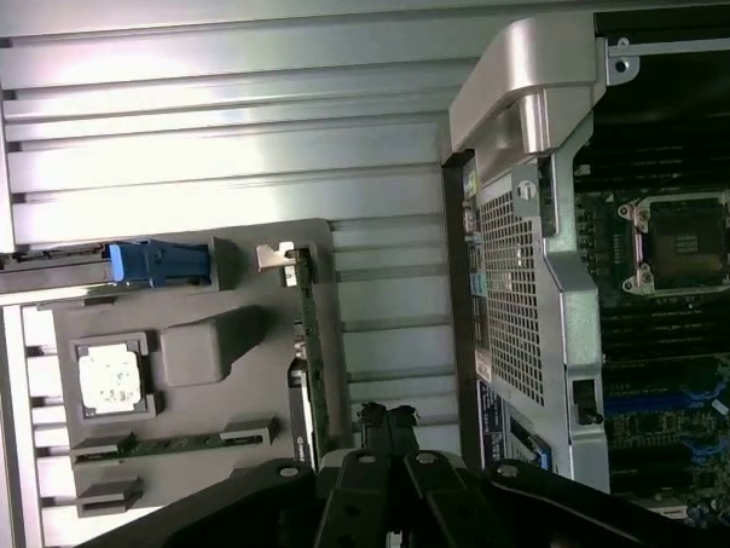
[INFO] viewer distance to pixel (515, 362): 273 mm.
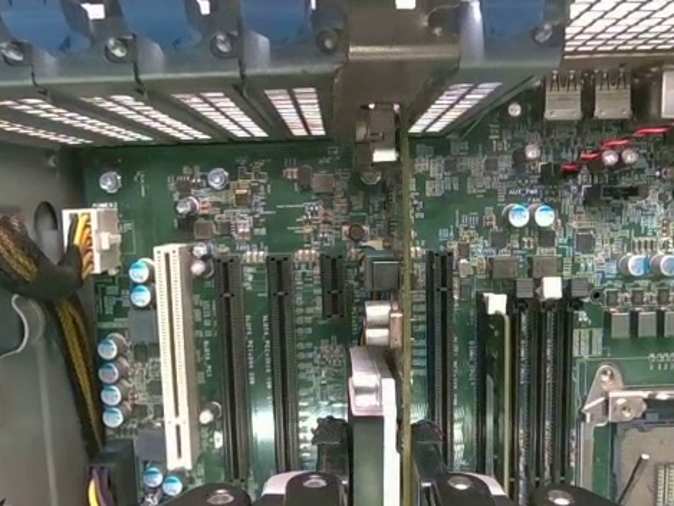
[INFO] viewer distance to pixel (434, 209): 220 mm.
